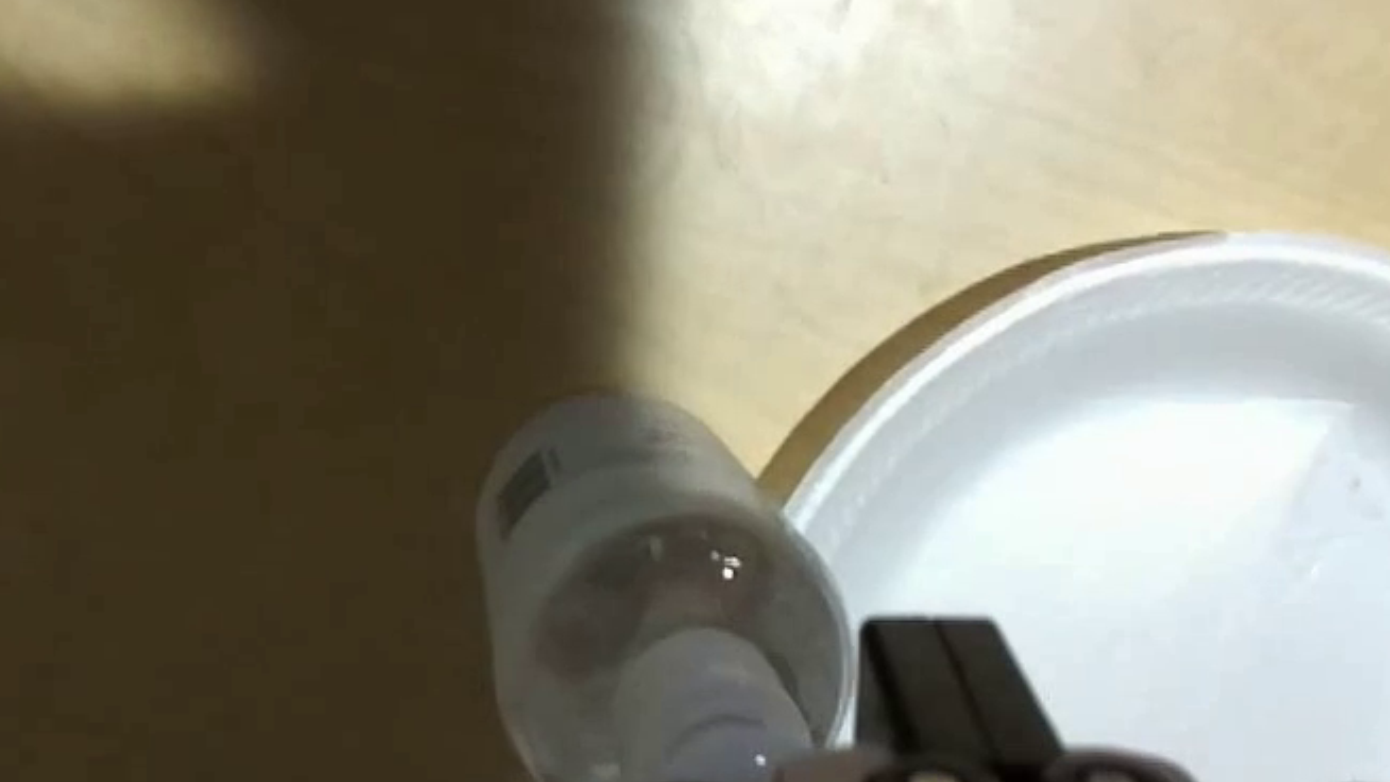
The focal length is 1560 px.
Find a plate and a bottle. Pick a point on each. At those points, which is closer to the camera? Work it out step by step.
Plate: at (1231, 466), depth ~ 35.5 cm
Bottle: at (674, 678), depth ~ 22.3 cm
Comparison: 22.3 < 35.5
Answer: bottle
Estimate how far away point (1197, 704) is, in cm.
37.1
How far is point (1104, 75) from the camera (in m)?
0.327
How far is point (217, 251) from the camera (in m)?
0.310
